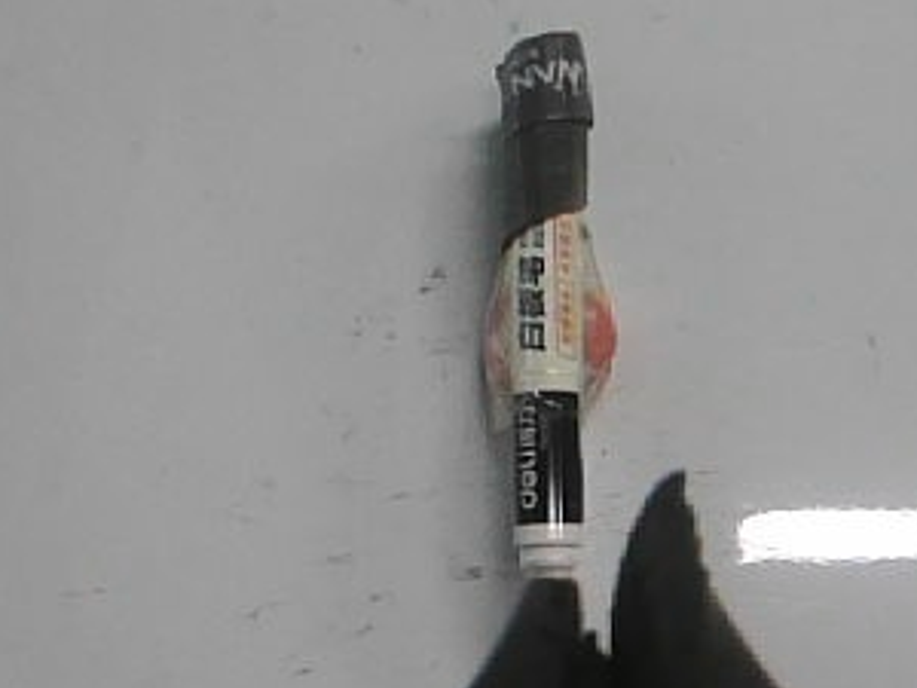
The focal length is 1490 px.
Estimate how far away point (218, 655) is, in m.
0.330
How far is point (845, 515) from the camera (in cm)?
33.5
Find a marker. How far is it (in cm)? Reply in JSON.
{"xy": [548, 331], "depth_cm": 31.5}
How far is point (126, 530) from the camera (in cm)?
33.5
